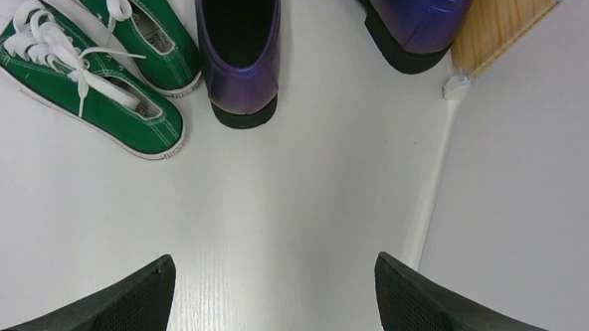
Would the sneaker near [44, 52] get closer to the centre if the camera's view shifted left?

Yes

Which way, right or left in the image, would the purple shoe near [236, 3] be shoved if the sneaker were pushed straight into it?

Right

